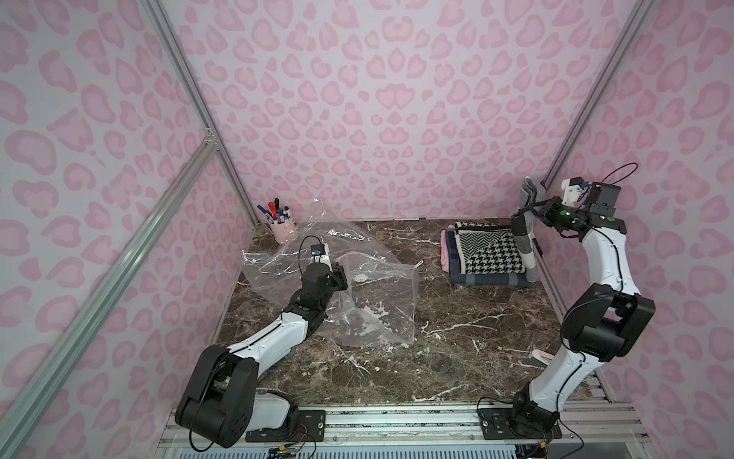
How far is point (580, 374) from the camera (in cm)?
56.2
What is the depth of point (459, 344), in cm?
89.1
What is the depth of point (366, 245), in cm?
112.1
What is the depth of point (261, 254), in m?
1.066
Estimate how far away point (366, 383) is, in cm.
82.2
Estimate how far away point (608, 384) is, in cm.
85.5
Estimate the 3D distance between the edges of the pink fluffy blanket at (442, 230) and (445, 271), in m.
0.192
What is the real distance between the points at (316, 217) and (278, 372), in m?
0.575
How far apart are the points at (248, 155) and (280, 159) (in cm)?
11.0
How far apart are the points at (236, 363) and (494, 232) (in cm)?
90.8
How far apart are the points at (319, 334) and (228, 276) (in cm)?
44.5
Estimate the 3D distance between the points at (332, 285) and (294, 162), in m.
0.540
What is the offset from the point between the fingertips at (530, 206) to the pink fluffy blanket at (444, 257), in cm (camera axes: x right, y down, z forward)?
-21.9, 16.4, 19.2
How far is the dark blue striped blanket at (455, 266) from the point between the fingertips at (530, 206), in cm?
31.0
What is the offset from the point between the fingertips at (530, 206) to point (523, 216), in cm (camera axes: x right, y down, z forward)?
-4.7, 3.6, -5.2
